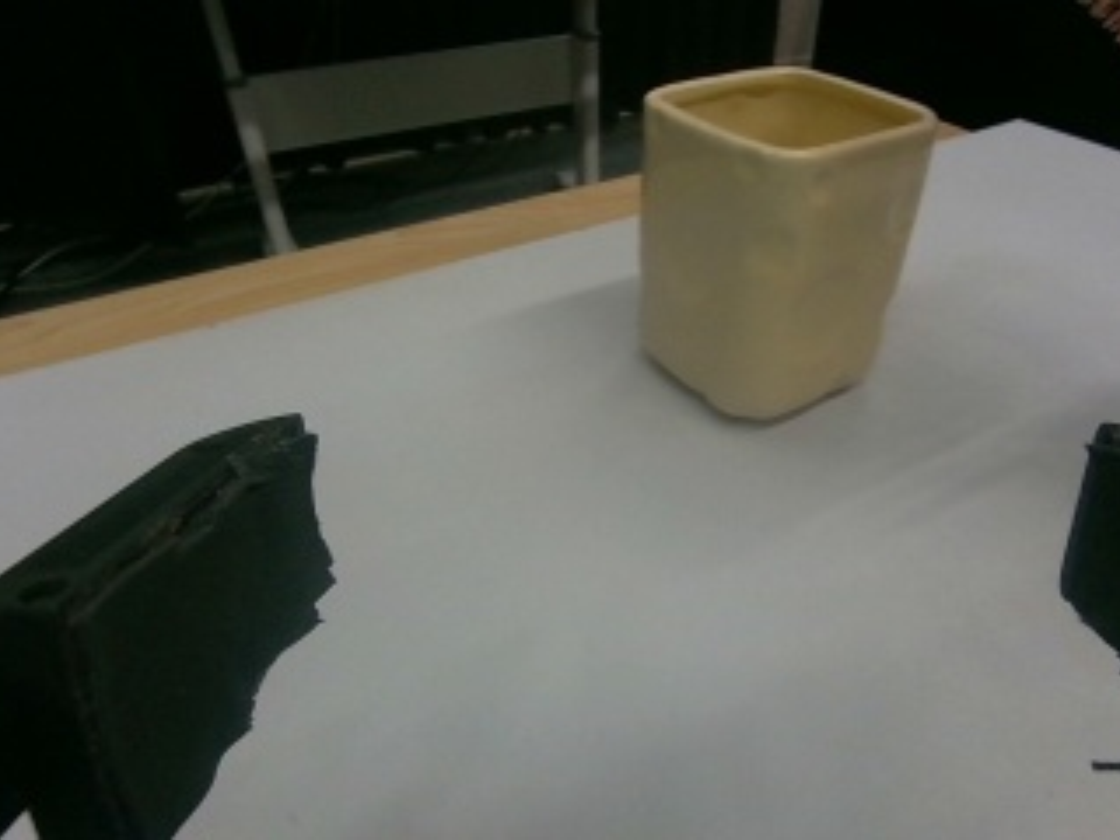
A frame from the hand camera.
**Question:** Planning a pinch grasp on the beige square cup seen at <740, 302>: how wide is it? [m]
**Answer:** about 0.098 metres

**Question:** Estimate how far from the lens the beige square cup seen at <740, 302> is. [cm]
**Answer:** about 26.5 centimetres

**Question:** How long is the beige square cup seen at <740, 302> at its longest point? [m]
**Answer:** about 0.139 metres

